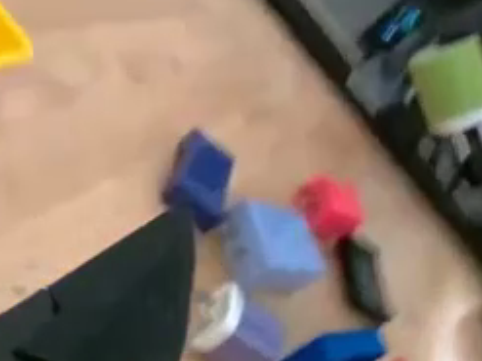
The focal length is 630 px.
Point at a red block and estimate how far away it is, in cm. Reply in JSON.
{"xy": [328, 201], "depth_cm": 44.7}
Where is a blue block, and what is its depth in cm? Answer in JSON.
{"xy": [342, 352], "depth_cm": 33.2}
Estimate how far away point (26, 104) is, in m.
0.320
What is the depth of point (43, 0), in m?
0.387
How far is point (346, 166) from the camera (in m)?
0.590
